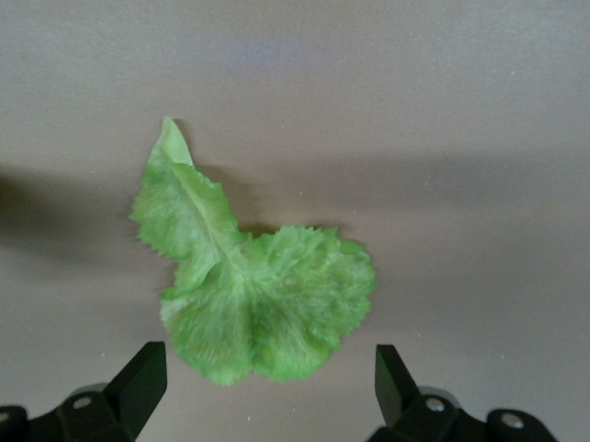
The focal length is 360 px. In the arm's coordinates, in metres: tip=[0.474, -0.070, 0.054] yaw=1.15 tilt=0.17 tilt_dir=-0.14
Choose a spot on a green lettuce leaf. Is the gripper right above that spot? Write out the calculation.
Green lettuce leaf: pixel (265, 304)
Where the gripper would land: (273, 301)
Gap right in the picture: about -0.006 m
Gap up in the picture: about -0.002 m
Picture right, in the arm's axes = (cos(yaw), sin(yaw)) = (cos(1.15), sin(1.15)) = (0.408, 0.913)
Picture up, in the arm's axes = (-sin(yaw), cos(yaw)) = (-0.913, 0.408)
Move = gap right * picture right + gap up * picture up = -0.006 * (0.408, 0.913) + (-0.002) * (-0.913, 0.408) = (-0.001, -0.006) m
Goal = tip + move = (0.474, -0.070) + (-0.001, -0.006) = (0.473, -0.076) m
Length of the move = sqrt((-0.001)^2 + (-0.006)^2) = 0.006 m
Lined up (within 0.02 m)? 0.006 < 0.02, so yes
